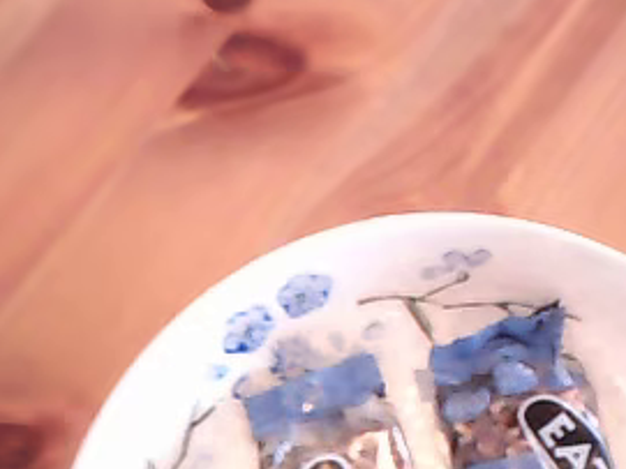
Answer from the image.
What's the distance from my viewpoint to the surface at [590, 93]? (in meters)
0.317 m

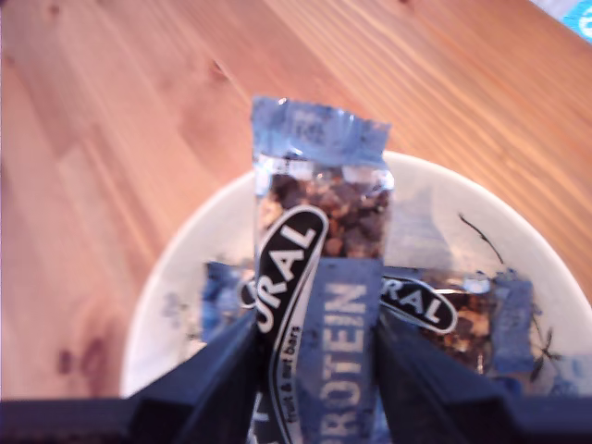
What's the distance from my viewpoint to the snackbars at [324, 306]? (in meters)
0.109 m

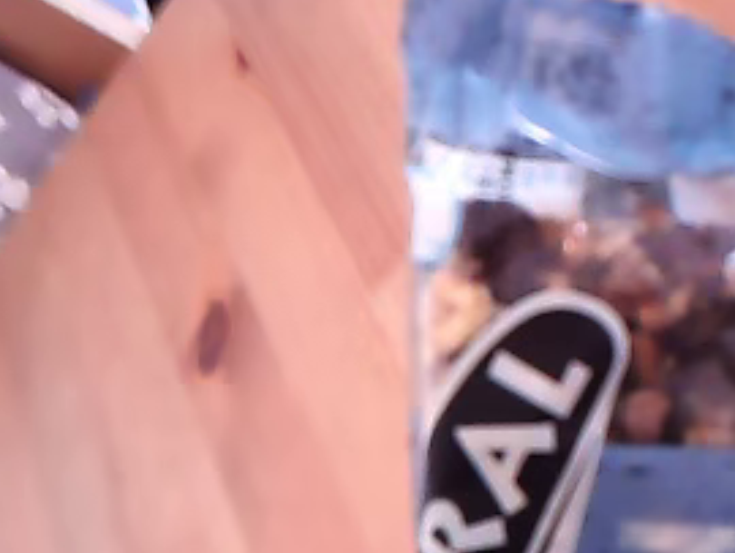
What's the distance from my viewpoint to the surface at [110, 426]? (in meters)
0.520 m

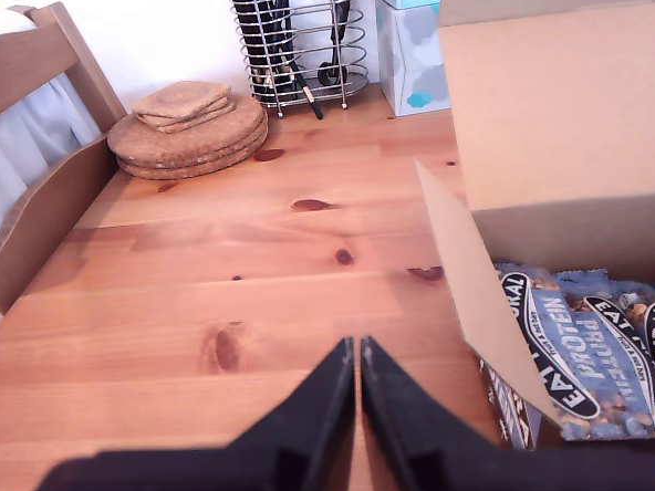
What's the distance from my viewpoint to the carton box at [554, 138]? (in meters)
0.282 m

